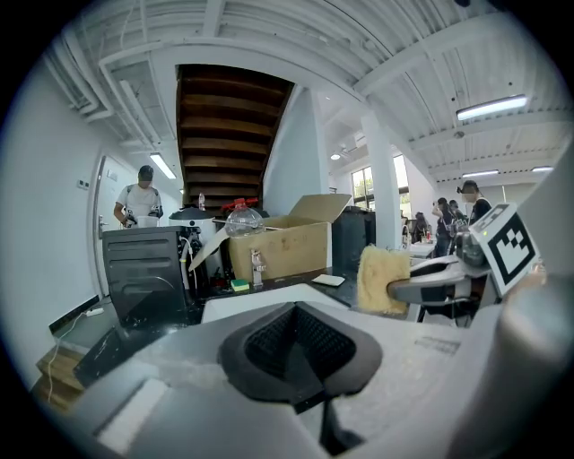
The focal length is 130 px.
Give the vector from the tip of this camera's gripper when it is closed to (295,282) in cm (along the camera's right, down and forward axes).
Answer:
(1.8, 18.6, 50.3)

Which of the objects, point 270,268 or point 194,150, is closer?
point 270,268

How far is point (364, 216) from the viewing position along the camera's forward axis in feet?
4.741

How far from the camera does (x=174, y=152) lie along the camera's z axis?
2.178 metres

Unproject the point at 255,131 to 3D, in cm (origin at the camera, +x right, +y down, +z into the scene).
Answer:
(-44.6, -129.5, 147.6)

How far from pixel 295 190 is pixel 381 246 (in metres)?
1.148

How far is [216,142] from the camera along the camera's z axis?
1478 mm

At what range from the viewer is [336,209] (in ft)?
2.661

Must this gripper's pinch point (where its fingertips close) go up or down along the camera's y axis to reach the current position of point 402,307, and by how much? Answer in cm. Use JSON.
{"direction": "down", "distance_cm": 5.0}

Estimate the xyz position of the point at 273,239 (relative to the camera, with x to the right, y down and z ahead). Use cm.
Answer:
(-7.7, 3.8, 65.1)

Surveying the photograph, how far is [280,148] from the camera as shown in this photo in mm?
1736

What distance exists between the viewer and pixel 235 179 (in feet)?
6.651

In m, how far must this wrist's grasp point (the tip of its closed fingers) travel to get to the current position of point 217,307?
0.469

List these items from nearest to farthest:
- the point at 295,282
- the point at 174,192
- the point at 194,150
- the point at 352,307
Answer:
the point at 352,307 < the point at 295,282 < the point at 194,150 < the point at 174,192

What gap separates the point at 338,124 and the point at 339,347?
3160 millimetres

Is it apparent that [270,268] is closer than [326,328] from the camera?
No

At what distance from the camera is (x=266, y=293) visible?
0.545 m

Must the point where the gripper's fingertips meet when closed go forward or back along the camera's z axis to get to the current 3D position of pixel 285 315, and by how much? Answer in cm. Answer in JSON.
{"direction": "back", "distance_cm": 2.3}

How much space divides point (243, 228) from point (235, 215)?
9.7 centimetres

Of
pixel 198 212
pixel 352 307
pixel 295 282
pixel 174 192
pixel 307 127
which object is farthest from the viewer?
pixel 174 192

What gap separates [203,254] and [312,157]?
44.70 inches

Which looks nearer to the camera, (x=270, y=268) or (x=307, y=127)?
(x=270, y=268)

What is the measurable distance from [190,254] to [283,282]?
1.770 feet

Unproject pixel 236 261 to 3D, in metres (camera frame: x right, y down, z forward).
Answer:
(-0.257, 0.141, 0.617)

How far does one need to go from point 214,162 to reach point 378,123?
2.226 m

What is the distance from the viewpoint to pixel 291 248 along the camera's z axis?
0.695 meters

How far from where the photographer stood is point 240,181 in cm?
206.4
